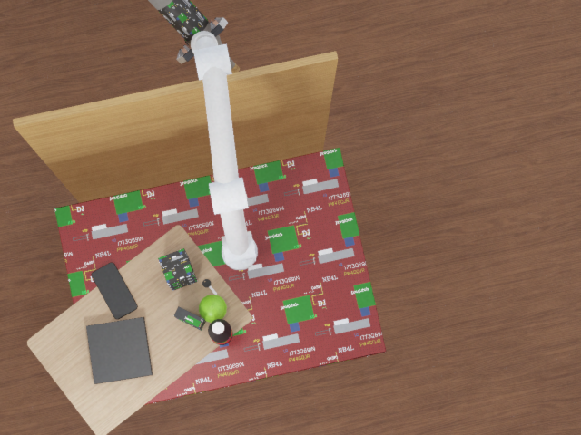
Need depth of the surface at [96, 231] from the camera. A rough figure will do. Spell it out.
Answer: Thirteen feet.
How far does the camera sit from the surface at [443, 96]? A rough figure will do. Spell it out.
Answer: Sixteen feet.
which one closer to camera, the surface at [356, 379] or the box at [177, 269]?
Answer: The box at [177, 269].
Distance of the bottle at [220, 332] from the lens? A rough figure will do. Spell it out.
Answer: Twelve feet.
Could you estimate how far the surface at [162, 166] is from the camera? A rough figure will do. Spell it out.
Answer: Fifteen feet.
